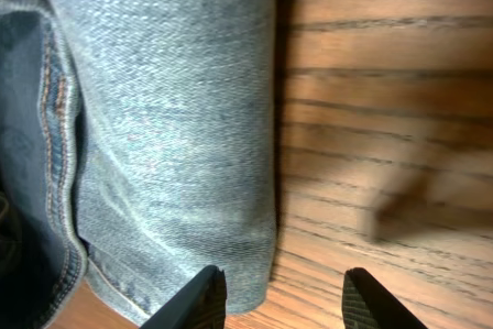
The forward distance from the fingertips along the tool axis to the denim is 1.1cm.
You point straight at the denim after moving 4.6cm left and 5.8cm up.
